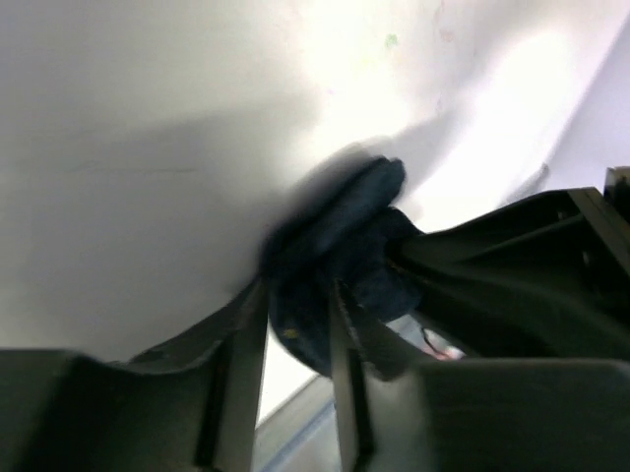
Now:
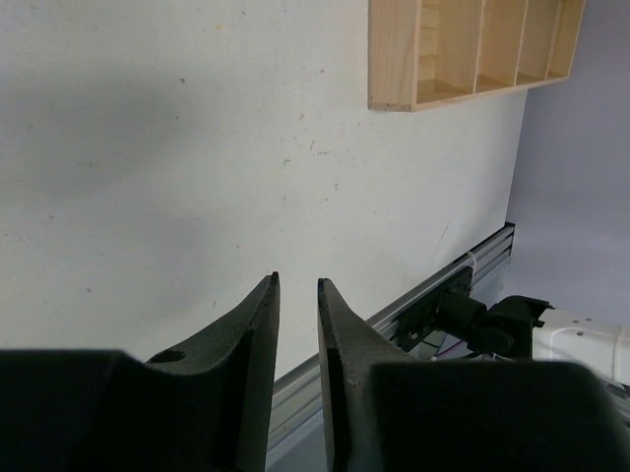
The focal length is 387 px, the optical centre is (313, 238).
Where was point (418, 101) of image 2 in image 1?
out of view
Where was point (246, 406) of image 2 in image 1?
on the gripper
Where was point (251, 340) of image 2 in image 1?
on the gripper
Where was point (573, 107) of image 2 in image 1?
out of view
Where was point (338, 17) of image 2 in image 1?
out of view
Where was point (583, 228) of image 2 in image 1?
out of view
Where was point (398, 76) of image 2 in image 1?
out of view
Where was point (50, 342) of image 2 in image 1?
out of view
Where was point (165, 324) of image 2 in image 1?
hidden
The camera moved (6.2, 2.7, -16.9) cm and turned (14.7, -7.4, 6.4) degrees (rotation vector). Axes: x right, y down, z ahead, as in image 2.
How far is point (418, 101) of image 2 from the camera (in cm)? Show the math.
In image 1: out of view, so can't triangulate
Depth ≈ 35.1 cm
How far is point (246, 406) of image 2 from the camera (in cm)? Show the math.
In image 1: it moves with the camera, so can't triangulate
Depth ≈ 7.4 cm
